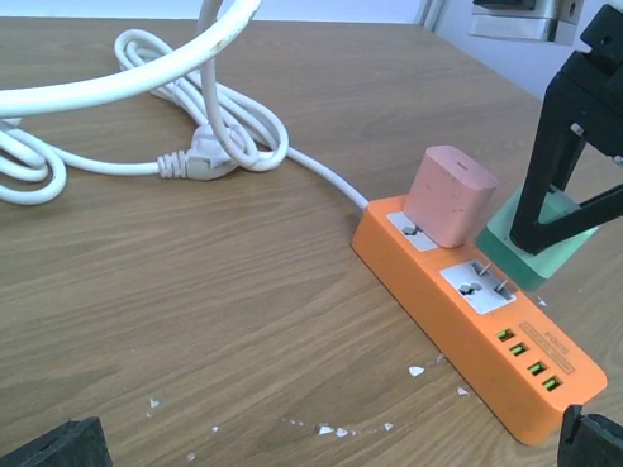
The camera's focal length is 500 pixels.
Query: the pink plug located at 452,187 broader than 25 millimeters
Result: yep
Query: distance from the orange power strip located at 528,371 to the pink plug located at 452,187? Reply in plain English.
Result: Measured in 3D, the distance from the orange power strip located at 528,371 to the pink plug located at 452,187 is 102 millimeters.
